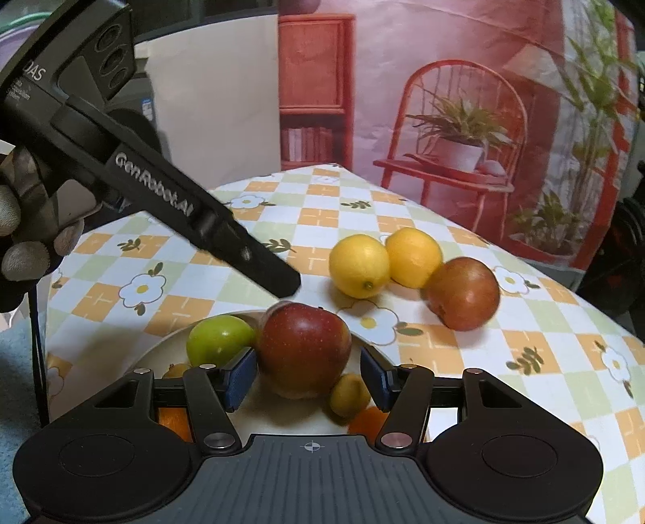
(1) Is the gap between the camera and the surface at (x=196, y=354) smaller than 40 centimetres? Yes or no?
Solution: Yes
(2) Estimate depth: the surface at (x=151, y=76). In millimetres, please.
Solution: Depth: 956 millimetres.
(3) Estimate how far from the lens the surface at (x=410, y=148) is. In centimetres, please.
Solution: I'd estimate 77 centimetres.
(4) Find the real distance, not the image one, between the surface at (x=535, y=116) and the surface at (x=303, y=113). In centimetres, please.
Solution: ~71 centimetres
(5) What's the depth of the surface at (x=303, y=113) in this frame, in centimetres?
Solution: Depth: 75 centimetres.
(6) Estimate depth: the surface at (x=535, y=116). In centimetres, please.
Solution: Estimated at 60 centimetres.
